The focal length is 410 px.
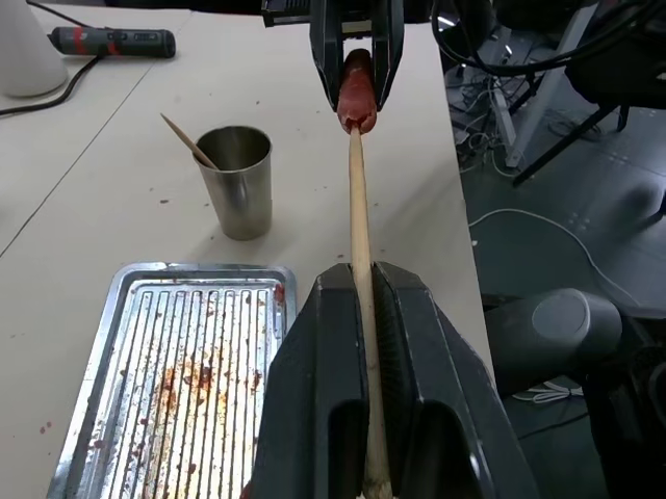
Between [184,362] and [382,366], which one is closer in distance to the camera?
[382,366]

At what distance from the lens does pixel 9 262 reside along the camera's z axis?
33.4cm

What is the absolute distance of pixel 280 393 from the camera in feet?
0.203

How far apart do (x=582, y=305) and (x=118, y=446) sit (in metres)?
0.434

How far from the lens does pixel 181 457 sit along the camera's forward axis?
23.8cm

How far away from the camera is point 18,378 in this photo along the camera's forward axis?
267mm

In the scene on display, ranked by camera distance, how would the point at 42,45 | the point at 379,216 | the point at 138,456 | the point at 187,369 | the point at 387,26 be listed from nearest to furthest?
the point at 387,26
the point at 138,456
the point at 187,369
the point at 379,216
the point at 42,45

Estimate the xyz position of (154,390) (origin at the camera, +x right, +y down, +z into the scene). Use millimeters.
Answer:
(-114, 89, 262)

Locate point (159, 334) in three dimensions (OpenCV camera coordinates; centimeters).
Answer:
(-12.1, 5.8, 28.7)

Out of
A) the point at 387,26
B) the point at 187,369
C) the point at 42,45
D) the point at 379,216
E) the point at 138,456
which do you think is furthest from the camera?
the point at 42,45

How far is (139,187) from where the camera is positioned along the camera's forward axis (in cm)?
39.8

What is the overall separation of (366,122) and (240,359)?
0.612 feet

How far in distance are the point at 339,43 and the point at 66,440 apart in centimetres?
27.1

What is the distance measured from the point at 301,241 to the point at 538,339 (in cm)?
27.8

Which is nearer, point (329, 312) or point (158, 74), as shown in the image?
point (329, 312)

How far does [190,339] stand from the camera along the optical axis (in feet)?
0.935

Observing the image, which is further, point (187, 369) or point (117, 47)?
point (117, 47)

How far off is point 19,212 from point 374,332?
1.383ft

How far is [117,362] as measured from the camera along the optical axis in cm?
27.5

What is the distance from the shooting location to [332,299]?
0.246ft

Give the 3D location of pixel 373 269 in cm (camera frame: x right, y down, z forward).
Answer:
(1.0, 0.4, 9.4)

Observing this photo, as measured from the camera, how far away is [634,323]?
1.355 feet

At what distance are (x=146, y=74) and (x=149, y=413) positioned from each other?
47.3 cm
